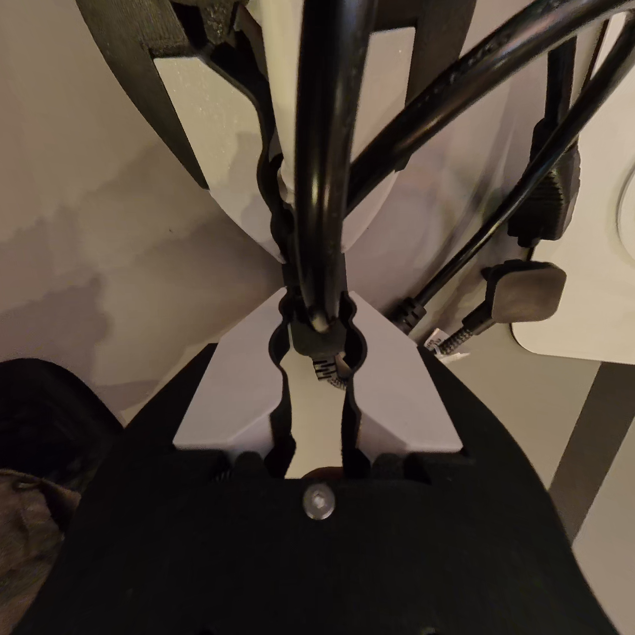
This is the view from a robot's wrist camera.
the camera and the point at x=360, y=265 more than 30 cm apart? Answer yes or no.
No.
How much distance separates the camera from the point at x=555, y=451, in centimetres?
22.8 cm.
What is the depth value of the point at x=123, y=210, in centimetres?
16.9 cm.
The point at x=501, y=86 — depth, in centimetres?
15.6 cm.
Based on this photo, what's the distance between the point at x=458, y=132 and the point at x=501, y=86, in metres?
0.032 m.
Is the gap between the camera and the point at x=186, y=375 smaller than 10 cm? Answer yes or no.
Yes.
